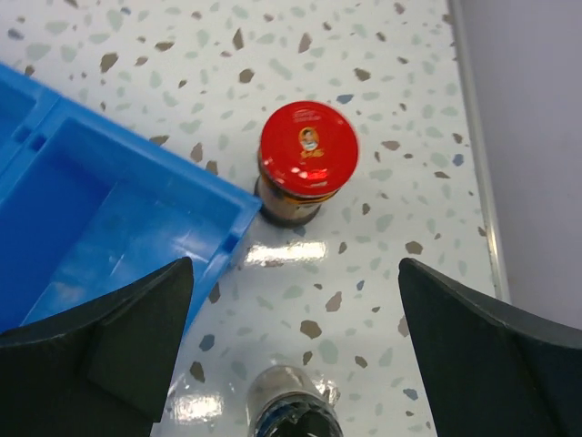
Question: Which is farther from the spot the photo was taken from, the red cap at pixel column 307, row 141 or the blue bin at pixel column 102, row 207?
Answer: The blue bin

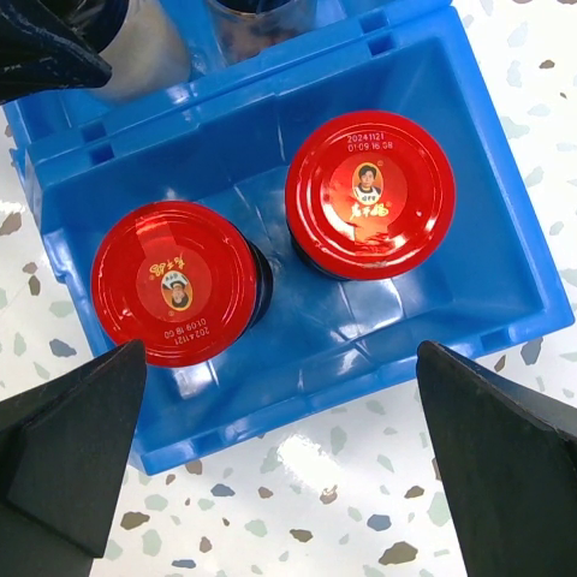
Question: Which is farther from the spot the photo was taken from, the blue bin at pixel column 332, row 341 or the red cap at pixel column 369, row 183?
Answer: The blue bin

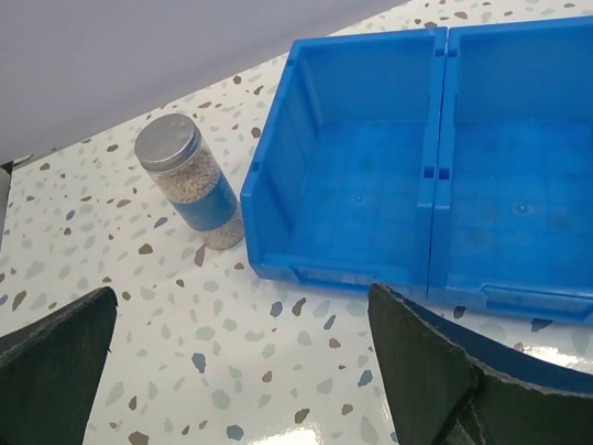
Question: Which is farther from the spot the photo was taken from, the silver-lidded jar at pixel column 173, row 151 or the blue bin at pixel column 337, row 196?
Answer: The blue bin

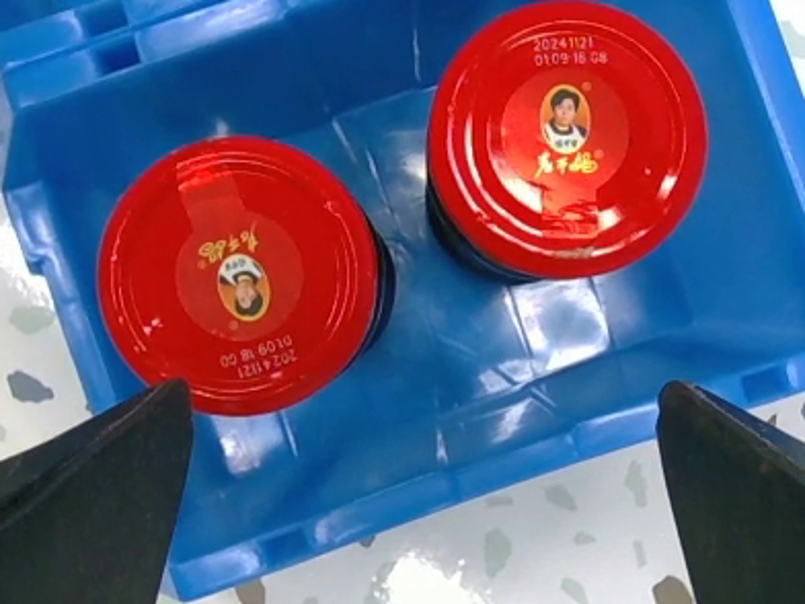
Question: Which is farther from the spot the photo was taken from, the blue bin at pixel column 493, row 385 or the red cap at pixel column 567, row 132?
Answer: The blue bin

